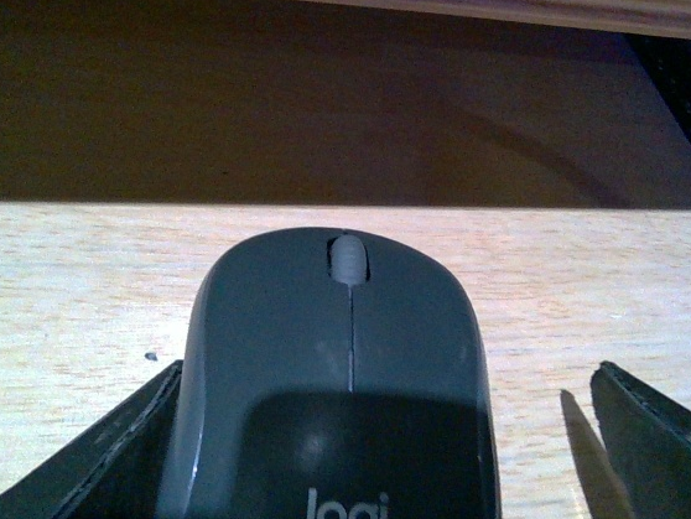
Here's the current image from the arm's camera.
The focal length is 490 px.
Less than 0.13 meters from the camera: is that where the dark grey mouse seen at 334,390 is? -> Yes
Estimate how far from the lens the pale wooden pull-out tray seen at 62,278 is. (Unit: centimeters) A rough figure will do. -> 11 centimeters, roughly.
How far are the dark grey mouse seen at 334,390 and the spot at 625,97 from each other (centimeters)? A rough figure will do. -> The distance is about 18 centimeters.
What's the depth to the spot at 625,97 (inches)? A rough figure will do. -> It's about 7 inches away.
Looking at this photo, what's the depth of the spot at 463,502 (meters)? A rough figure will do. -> It's about 0.07 meters away.
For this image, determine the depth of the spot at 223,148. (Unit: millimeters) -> 143 millimeters.
